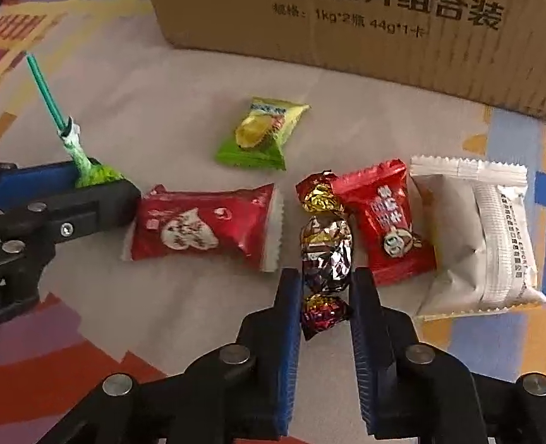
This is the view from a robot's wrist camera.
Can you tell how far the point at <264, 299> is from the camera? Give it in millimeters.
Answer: It's roughly 139 millimeters from the lens.
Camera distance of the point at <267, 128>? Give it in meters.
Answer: Roughly 0.157 meters.
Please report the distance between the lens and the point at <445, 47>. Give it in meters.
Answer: 0.144 meters or so.
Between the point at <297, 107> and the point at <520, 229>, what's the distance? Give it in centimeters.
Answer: About 10.6 centimeters.
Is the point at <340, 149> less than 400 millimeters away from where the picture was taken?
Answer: Yes.
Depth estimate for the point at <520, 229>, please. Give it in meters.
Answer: The point at <520, 229> sits about 0.109 meters away.
